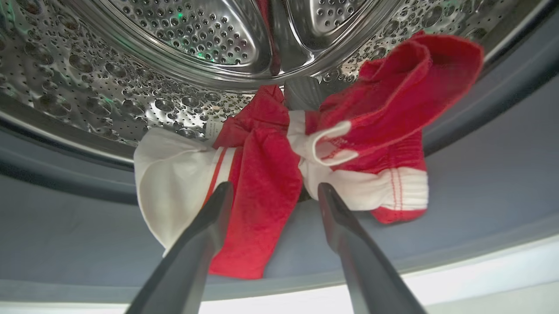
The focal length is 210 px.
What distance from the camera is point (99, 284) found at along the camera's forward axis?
0.099 metres

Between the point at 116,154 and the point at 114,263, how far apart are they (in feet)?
0.286

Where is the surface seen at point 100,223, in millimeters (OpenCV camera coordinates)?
(-104, 33, 119)

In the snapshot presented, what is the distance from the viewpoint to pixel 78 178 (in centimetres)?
12.8

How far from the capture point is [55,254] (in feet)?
0.318

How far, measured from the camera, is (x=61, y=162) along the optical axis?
127mm

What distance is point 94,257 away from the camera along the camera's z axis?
0.106 meters

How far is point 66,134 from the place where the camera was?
5.80 inches

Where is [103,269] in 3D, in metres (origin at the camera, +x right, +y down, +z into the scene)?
(-0.090, 0.053, 0.105)

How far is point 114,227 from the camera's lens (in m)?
0.122

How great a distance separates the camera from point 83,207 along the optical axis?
0.393 ft

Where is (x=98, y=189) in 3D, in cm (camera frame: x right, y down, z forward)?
(-11.7, 1.4, 13.4)

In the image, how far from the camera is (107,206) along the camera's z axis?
128 millimetres

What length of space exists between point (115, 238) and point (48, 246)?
0.028m
